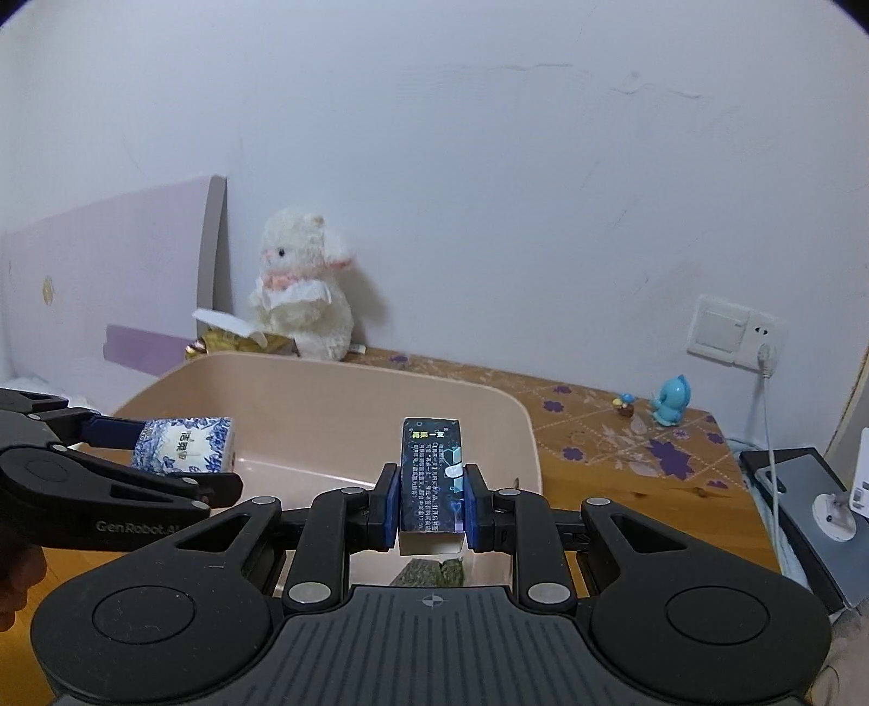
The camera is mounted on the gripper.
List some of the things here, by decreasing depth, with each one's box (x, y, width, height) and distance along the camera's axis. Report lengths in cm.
- small yellow blue toy: [612, 393, 24, 25], 51.2 cm
- white plush toy: [250, 209, 104, 151], 50.5 cm
- brown floral tablecloth: [347, 349, 398, 143], 48.4 cm
- white wall socket: [687, 295, 100, 75], 48.0 cm
- blue toy figurine: [651, 375, 40, 51], 47.3 cm
- white charging cable: [758, 344, 24, 226], 45.5 cm
- beige plastic bin: [116, 352, 425, 233], 35.7 cm

